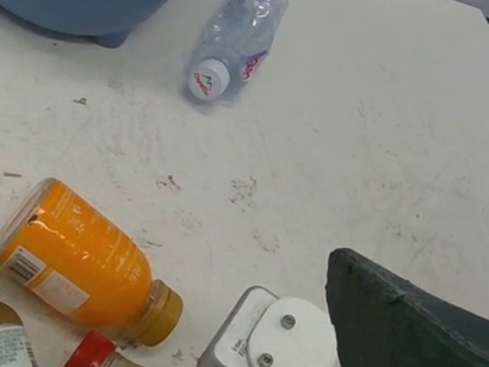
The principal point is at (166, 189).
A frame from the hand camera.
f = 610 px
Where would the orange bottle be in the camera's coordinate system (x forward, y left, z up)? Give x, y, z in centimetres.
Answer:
[34.2, 5.8, -3.5]
